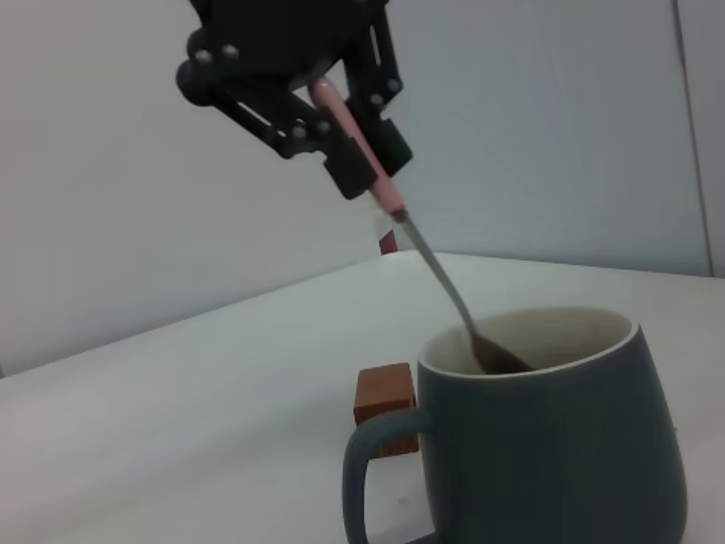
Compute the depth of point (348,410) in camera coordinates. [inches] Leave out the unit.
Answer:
22.1
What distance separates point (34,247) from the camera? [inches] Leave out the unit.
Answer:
32.8
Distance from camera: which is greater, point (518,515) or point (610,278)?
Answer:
point (610,278)
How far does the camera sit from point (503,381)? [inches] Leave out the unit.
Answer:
11.9
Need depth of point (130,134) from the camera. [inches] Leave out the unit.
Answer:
34.0
